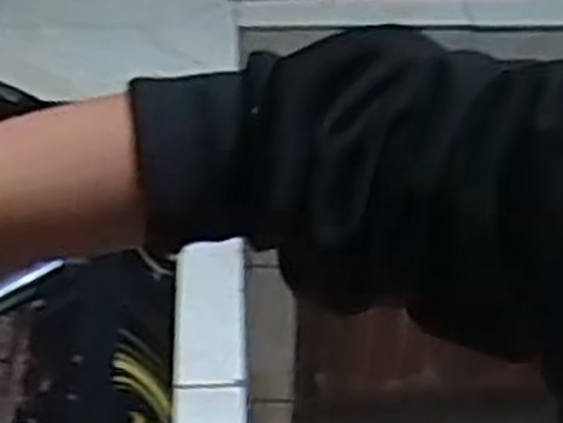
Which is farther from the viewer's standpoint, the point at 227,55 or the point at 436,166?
the point at 227,55

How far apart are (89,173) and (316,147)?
79 mm

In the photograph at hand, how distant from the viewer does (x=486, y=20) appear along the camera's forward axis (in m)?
1.294

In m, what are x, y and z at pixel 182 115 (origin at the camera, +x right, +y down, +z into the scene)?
(-0.038, -0.037, 0.382)

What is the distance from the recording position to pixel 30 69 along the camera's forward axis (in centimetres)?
116.8

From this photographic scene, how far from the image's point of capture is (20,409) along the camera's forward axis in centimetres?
60.2

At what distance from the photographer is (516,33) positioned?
127.7cm

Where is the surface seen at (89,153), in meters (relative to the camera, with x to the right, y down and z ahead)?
(-0.066, -0.020, 0.346)

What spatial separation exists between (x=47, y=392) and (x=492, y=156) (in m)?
0.382

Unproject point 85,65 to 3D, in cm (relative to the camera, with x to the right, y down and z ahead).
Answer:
(-22.8, -17.0, 117.0)

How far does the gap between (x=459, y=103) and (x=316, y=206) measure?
0.058m

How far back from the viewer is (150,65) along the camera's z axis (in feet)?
3.910

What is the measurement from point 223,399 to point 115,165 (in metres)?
0.451

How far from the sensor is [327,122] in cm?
33.3

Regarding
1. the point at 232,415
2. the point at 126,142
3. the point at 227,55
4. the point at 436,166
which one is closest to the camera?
the point at 436,166

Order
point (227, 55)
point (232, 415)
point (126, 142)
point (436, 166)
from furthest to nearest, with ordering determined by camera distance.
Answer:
1. point (227, 55)
2. point (232, 415)
3. point (126, 142)
4. point (436, 166)

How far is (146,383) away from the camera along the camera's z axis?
67.0 centimetres

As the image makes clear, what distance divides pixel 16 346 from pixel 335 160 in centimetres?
38.3

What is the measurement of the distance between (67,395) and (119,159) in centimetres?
30.4

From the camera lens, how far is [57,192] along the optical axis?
1.137 feet

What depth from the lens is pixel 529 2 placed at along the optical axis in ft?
4.257
